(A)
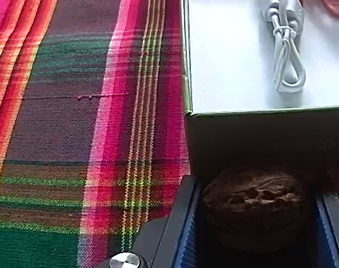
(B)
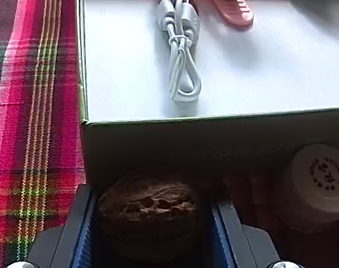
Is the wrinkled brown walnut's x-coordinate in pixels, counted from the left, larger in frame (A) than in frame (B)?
Yes.
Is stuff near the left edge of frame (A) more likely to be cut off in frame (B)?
Yes.
